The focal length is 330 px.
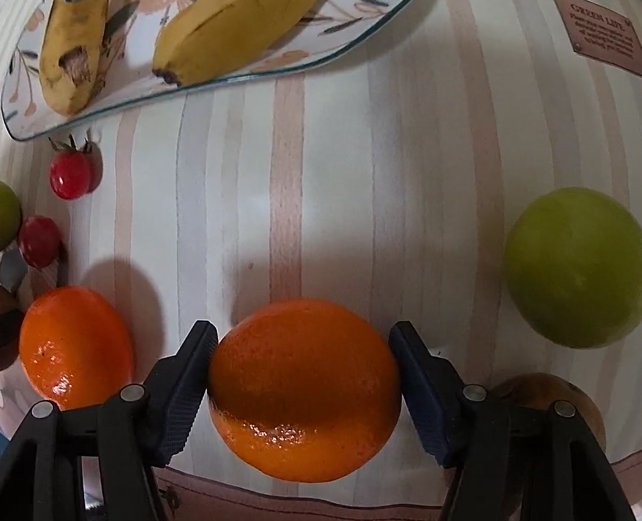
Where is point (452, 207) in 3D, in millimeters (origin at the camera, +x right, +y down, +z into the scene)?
(52, -20, 122)

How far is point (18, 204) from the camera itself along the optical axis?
0.500 feet

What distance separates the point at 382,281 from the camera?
0.127 metres

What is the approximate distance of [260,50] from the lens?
105 millimetres

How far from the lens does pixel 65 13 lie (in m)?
0.099

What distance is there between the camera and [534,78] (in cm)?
11.2

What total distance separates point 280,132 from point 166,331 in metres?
0.105

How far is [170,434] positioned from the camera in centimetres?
6.6

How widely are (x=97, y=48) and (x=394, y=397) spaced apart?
209mm

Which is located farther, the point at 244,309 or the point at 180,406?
the point at 244,309

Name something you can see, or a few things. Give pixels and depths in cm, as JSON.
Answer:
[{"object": "orange", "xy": [304, 390], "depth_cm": 8.3}]

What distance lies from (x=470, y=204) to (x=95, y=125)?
19.5cm

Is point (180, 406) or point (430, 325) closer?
point (180, 406)

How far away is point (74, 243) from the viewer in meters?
0.150

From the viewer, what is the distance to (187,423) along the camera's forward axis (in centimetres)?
8.1

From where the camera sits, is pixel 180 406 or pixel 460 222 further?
pixel 460 222

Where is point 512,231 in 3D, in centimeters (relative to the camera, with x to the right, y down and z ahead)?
(6.9, -1.0, 10.5)

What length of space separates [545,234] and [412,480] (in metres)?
0.124
